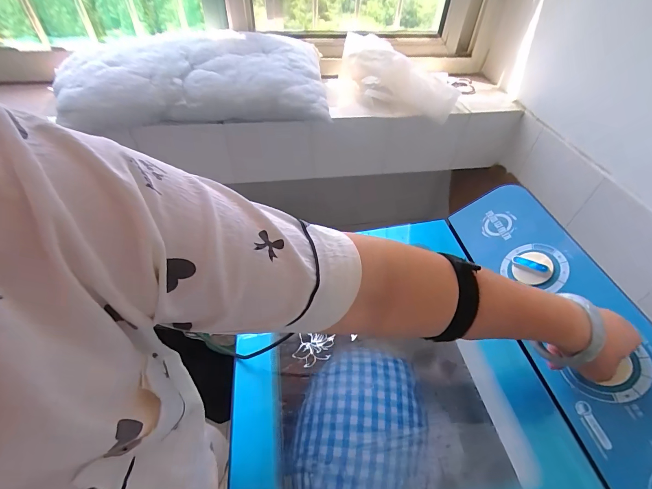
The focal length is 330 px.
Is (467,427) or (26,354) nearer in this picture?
(26,354)

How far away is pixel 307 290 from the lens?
220 mm

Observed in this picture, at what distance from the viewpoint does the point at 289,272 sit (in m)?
0.214

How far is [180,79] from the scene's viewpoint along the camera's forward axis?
669mm

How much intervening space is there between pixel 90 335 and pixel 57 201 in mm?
66

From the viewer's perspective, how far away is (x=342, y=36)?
0.822 meters

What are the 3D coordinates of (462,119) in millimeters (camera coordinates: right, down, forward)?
(329, -301, 783)

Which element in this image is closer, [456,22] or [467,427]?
[467,427]

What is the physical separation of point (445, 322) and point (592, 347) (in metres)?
0.147

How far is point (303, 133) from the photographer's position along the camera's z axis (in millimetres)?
739

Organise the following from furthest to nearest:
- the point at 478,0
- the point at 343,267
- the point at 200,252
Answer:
the point at 478,0 > the point at 343,267 > the point at 200,252

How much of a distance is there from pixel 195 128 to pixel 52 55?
395 mm

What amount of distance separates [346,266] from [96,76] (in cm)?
69.4

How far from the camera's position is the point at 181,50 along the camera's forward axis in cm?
70.9

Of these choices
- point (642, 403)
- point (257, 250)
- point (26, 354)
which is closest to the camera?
point (26, 354)

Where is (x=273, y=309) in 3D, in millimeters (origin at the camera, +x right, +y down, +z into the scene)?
(-35, 43, 217)

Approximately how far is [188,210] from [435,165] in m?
0.831

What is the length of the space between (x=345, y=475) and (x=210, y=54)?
812 mm

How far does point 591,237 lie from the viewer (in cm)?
66.9

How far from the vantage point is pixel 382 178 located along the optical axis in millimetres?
935

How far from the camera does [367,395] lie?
1.639ft

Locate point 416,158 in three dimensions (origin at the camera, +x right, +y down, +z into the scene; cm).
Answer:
(24.0, -22.8, 86.4)

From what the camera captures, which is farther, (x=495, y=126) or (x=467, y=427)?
(x=495, y=126)
